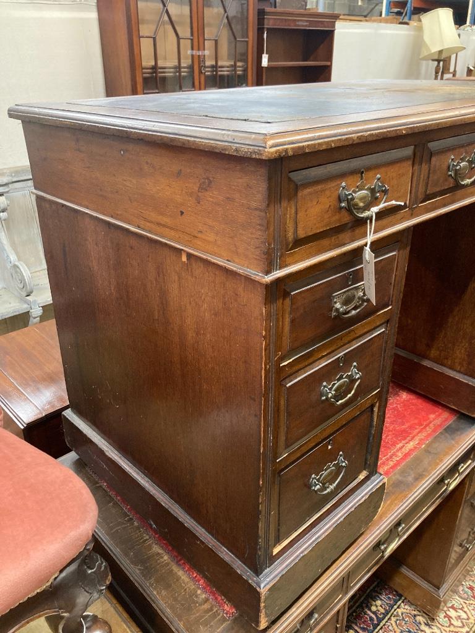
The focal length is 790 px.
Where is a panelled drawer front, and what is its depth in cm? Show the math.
Position in the image: (323, 474)
Edge pixels: (279, 538), (371, 407)
Apparent size = sqrt((371 - 279)^2 + (538 - 407)^2) = 160 px
Real size: about 26.8 cm
Distance = focal length * real size / apparent size = 790 * 26.8 / 160 = 132.3 cm
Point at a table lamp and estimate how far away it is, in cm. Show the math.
Position in the image: (439, 36)
Edge pixels: (437, 78), (441, 7)
Apparent size = sqrt((441 - 437)^2 + (78 - 7)^2) = 71 px
Real size: about 44.6 cm
Distance = focal length * real size / apparent size = 790 * 44.6 / 71 = 496.3 cm
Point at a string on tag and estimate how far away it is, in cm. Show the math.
Position in the image: (370, 232)
Edge pixels: (367, 261), (373, 209)
Apparent size = sqrt((373 - 367)^2 + (261 - 209)^2) = 52 px
Real size: about 7.7 cm
Distance = focal length * real size / apparent size = 790 * 7.7 / 52 = 117.0 cm
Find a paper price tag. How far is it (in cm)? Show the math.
Position in the image: (369, 274)
Edge pixels: (366, 246), (373, 305)
Apparent size = sqrt((373 - 366)^2 + (305 - 246)^2) = 59 px
Real size: about 8.7 cm
Distance = focal length * real size / apparent size = 790 * 8.7 / 59 = 116.5 cm
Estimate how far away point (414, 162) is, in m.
1.21
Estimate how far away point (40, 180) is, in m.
1.42
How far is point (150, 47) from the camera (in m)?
3.09
